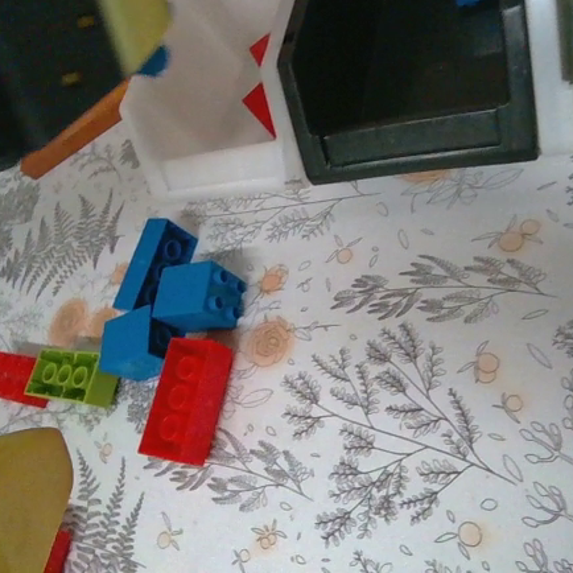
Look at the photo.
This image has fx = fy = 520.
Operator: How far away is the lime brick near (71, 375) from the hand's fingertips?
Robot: It's 28.6 cm.
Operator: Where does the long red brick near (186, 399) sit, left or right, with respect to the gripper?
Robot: Left, that's it.
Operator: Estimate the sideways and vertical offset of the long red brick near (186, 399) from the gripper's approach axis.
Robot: Go 7.0 cm to the left and 11.3 cm down.
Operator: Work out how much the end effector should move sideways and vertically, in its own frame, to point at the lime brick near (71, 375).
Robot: The in-plane displacement from the gripper axis to the lime brick near (71, 375) amounts to 15.8 cm to the left and 13.6 cm down.
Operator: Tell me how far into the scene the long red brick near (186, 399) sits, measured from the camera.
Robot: That's 27.3 cm.
